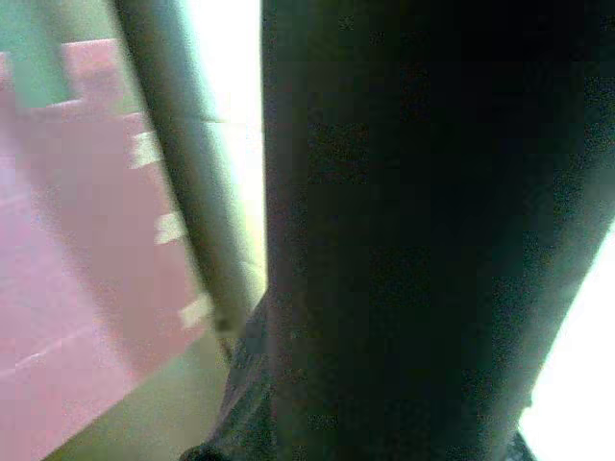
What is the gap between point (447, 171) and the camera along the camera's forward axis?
60 millimetres

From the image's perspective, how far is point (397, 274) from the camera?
6.6cm

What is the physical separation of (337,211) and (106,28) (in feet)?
1.33

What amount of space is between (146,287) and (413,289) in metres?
0.46

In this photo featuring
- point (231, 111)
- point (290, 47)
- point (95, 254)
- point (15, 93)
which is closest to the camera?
point (290, 47)

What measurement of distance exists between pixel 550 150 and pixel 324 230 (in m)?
0.04

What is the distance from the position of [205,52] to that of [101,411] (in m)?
0.45

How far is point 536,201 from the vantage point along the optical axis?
0.204 ft

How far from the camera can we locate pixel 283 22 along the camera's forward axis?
2.45 inches

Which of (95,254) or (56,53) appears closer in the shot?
(56,53)

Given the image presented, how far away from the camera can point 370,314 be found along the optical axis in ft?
0.23

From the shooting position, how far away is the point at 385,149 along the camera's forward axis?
0.06 meters

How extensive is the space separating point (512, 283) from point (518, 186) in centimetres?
1.7

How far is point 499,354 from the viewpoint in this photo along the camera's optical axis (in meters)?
0.07

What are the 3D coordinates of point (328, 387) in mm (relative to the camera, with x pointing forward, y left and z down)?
(74, -4, 31)

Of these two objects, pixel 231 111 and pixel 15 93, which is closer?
pixel 15 93

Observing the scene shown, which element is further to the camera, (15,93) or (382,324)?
(15,93)

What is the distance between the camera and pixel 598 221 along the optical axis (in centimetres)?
6.7

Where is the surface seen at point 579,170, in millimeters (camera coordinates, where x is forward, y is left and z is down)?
(62, -44, -8)

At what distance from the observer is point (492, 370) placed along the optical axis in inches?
2.81

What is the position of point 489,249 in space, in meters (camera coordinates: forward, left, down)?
(0.064, -0.030, 0.004)

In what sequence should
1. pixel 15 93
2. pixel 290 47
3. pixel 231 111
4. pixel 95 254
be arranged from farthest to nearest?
pixel 231 111 > pixel 95 254 > pixel 15 93 > pixel 290 47

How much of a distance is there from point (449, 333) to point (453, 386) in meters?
0.01
